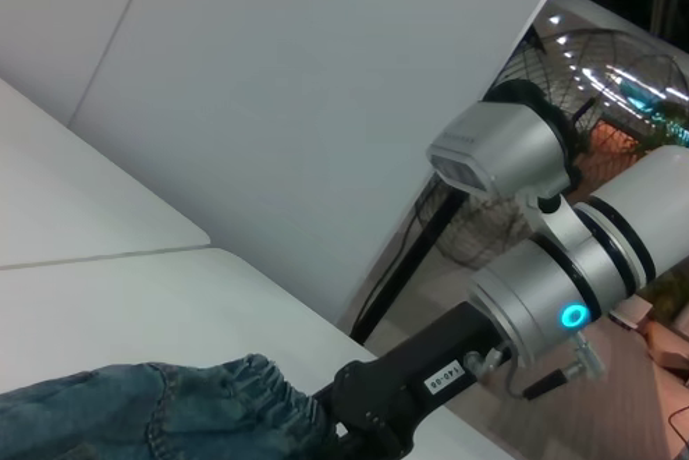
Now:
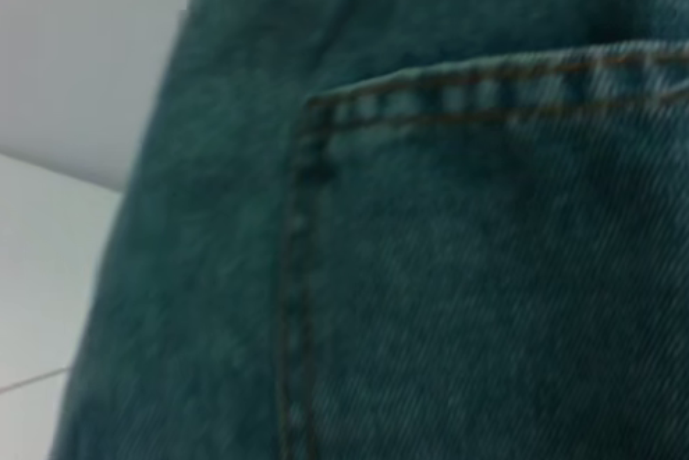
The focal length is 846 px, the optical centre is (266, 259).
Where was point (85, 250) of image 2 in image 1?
[23, 162]
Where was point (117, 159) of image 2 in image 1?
[50, 79]
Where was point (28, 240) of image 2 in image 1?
out of view
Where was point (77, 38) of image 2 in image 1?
out of view
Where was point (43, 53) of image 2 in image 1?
out of view
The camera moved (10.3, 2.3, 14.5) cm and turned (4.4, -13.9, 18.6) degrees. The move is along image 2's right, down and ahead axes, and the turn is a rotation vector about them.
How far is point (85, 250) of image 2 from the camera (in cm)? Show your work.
Match in image 1: (23, 162)
Lens distortion: small
Corrected for the turn = (23, 162) rotated by (-4.4, 13.9, -18.6) degrees = (225, 276)
Disparity in x = 225 - 85 = 140 px
Pixels from centre = 225 - 266 = -41 px
Depth = (focal length * move right - pixels from centre * move ahead) / disparity = (846 * 10.3 - (-41) * 14.5) / 140 = (8713.8 - (-594.5)) / 140 = 9308.3 / 140 = 66.5 cm
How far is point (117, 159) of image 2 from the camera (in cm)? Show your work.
Match in image 1: (50, 79)
Lens distortion: small
Corrected for the turn = (50, 79) rotated by (-4.4, 13.9, -18.6) degrees = (224, 193)
Disparity in x = 224 - 117 = 107 px
Pixels from centre = 224 - 266 = -42 px
Depth = (focal length * move right - pixels from centre * move ahead) / disparity = (846 * 10.3 - (-42) * 14.5) / 107 = (8713.8 - (-609)) / 107 = 9322.8 / 107 = 87.1 cm
